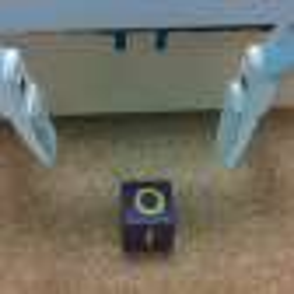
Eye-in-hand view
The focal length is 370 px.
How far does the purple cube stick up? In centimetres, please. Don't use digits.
three centimetres
